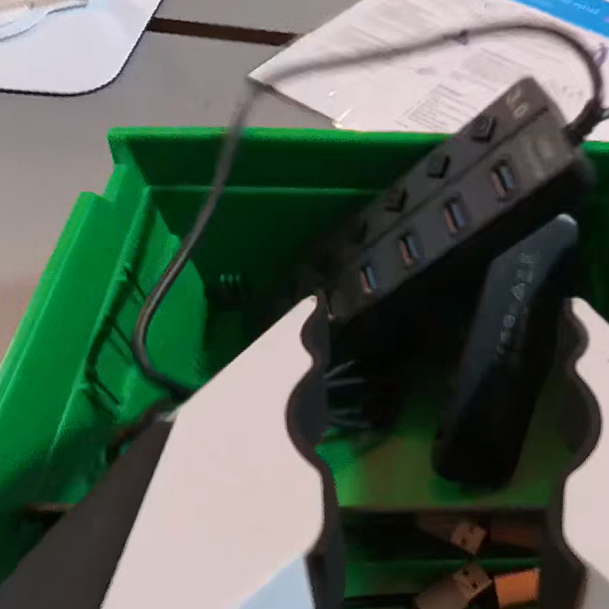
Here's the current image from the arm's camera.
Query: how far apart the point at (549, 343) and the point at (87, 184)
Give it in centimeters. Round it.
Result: 31 cm
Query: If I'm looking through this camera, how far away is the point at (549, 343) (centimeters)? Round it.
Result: 19 cm
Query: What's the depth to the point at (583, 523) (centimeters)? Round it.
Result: 7 cm
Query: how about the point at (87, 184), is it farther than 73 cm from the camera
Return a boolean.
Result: false
